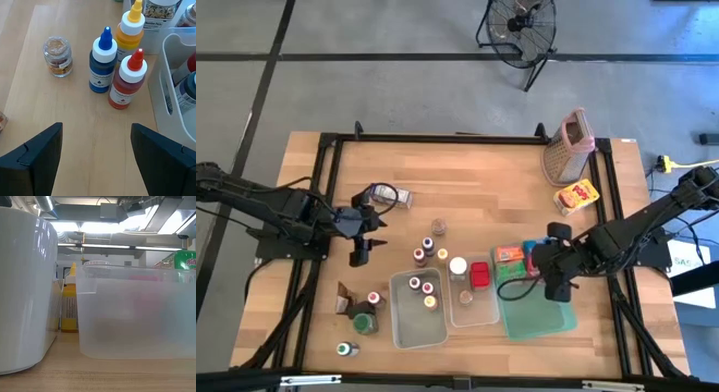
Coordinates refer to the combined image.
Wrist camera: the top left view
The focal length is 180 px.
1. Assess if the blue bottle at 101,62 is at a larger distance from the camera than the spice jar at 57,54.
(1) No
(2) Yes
1
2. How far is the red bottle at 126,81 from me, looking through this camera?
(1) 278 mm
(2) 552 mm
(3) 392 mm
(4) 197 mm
4
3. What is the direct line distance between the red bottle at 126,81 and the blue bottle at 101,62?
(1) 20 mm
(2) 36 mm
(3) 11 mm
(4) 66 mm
2
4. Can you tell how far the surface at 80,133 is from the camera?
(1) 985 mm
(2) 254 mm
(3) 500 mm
2
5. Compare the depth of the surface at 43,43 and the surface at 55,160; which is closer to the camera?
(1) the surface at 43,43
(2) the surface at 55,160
2
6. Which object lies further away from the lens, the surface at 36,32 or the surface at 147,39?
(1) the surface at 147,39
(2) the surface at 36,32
2
